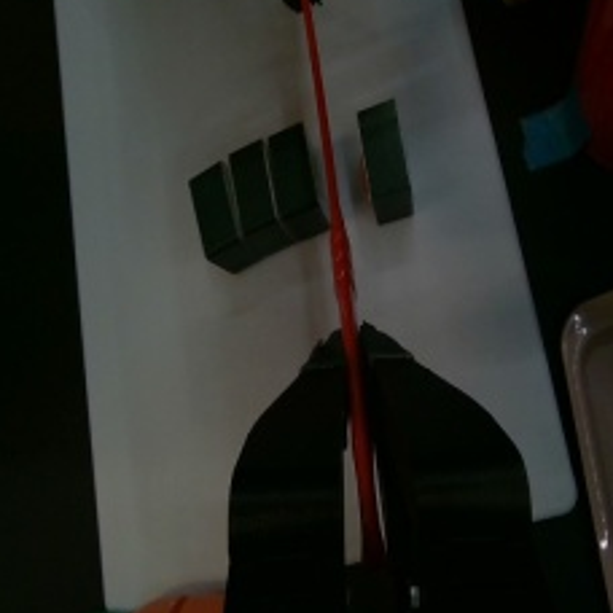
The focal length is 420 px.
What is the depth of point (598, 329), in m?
0.211
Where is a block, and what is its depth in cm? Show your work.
Position in the image: (385, 157)
Edge pixels: (367, 165), (404, 158)
Size in pixels = sqrt((404 - 367)**2 + (165 - 158)**2) = 38 px
True size ~ 1.8 cm
Distance from the camera = focal length * true size / size in pixels = 420 * 1.8 / 38 = 19.9 cm
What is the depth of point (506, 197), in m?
0.231
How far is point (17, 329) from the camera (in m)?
0.286
